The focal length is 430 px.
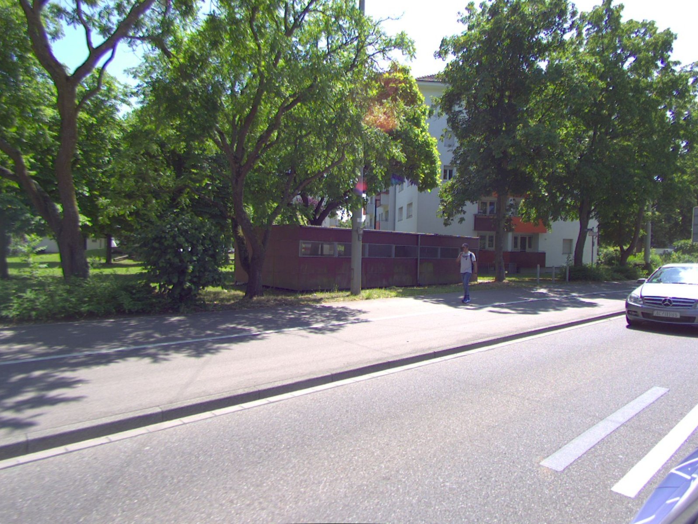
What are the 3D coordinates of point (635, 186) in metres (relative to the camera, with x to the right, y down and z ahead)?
(13.47, -3.41, 20.75)

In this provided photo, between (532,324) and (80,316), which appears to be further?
(532,324)

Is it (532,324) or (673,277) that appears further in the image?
(673,277)

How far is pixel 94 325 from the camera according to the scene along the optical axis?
7302 mm

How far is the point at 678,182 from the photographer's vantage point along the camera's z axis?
23502mm

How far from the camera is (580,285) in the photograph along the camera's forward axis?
20.0m

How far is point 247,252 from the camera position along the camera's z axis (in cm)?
1185

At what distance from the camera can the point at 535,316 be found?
10.3 meters

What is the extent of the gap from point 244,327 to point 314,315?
6.48 ft

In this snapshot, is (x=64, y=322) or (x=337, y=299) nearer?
(x=64, y=322)

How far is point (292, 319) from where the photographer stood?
28.3 feet

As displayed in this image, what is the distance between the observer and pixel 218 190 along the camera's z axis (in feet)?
43.7

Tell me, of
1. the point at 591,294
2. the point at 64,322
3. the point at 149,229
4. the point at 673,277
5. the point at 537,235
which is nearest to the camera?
the point at 64,322

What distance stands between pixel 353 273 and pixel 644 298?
7525mm

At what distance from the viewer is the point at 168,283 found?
8982 millimetres

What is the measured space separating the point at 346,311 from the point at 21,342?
19.9ft

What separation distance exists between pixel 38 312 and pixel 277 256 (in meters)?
9.07

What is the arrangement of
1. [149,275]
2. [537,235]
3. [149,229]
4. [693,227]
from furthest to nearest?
[693,227]
[537,235]
[149,229]
[149,275]

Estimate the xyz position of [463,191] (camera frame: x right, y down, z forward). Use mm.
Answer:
(5090, -3017, 19387)

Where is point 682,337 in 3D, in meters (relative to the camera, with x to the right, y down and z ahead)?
(6.42, 1.40, 8.53)

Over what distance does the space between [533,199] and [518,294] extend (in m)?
11.3

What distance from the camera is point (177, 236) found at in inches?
356

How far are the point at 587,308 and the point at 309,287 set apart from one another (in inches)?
335
